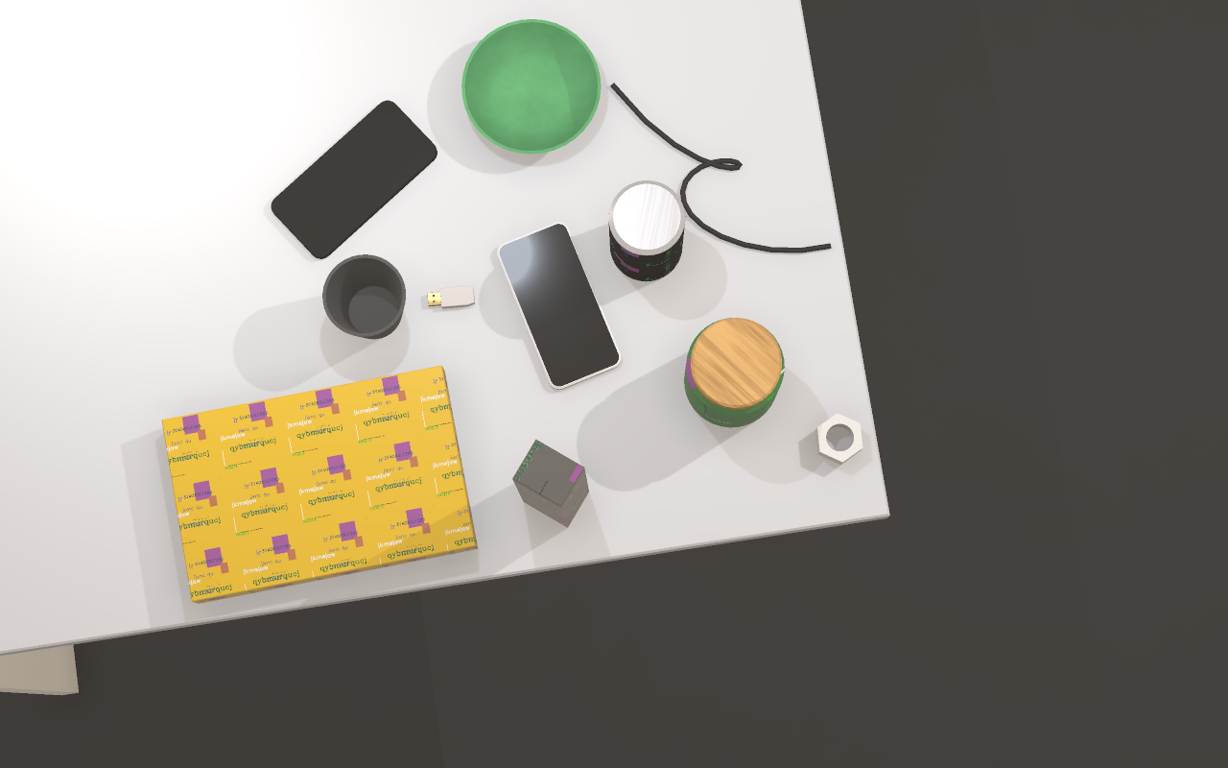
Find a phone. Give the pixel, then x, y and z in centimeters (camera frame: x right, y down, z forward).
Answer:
[354, 180], at (-23.7, -18.6, 204.2)

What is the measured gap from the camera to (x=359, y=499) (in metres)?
1.971

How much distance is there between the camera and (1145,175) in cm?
272.3

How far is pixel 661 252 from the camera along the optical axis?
191.7 centimetres

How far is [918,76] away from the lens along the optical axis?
2.744 m

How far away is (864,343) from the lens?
2.694m

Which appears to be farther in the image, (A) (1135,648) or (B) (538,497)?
(A) (1135,648)

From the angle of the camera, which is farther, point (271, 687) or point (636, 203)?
point (271, 687)

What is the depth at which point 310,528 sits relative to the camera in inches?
77.47

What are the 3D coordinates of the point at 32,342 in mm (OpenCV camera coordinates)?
(-528, -38, 2030)

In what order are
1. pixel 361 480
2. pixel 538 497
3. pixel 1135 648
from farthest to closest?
pixel 1135 648 → pixel 361 480 → pixel 538 497

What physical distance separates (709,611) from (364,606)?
0.409 metres

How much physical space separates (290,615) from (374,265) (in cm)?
79.1

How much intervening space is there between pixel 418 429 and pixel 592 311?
0.191 meters

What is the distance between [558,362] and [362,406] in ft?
0.594

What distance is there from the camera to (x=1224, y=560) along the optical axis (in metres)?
2.651

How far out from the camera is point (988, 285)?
2.704m

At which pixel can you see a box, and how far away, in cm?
(318, 485), 197.4 cm

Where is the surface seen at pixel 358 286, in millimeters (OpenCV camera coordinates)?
(-231, -88, 2021)
